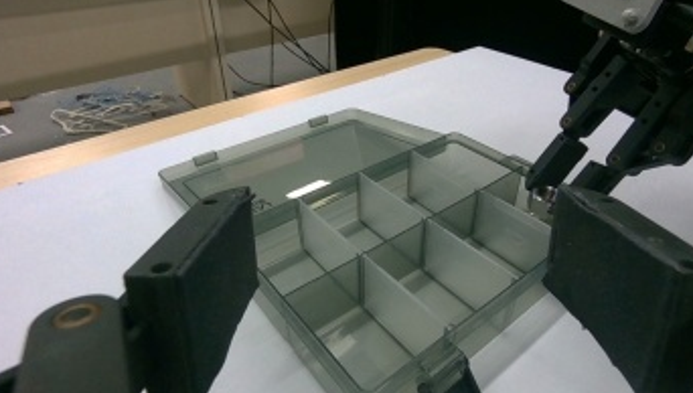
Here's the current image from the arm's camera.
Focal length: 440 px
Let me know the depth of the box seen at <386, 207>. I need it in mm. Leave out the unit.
284
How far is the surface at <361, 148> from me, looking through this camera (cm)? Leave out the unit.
40.5
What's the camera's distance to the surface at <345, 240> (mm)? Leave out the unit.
240
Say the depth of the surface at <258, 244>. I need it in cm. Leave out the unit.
27.7
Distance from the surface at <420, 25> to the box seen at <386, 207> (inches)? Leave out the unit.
51.3
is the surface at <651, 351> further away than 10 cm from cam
No.
